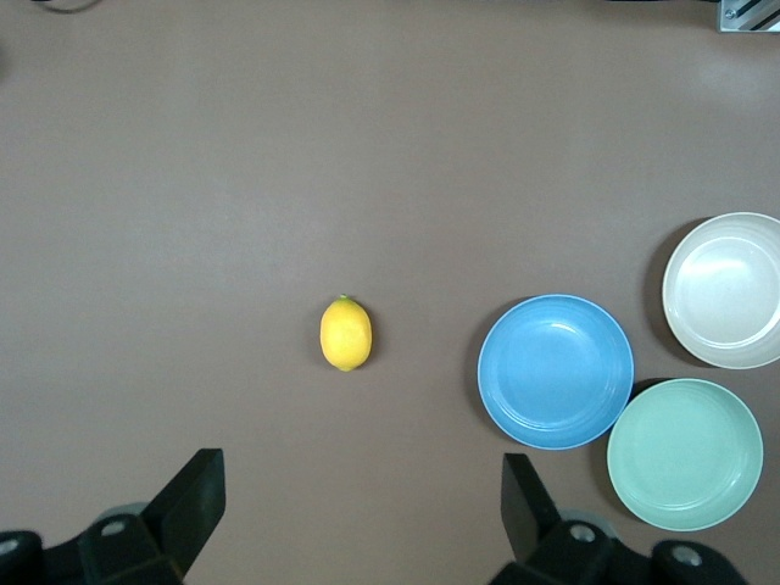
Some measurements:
Not the length, the width: how wide is the lemon seen at x=345, y=326?

59 mm

Determine the physical width of the plate seen at x=556, y=362.

195 mm

what length is the lemon seen at x=345, y=326

90 mm

Checking: how far is the lemon seen at x=345, y=326 from my camera right now?

556 mm

Report the point-to-point distance between the lemon seen at x=345, y=326 and the plate seen at x=556, y=362.

278 mm

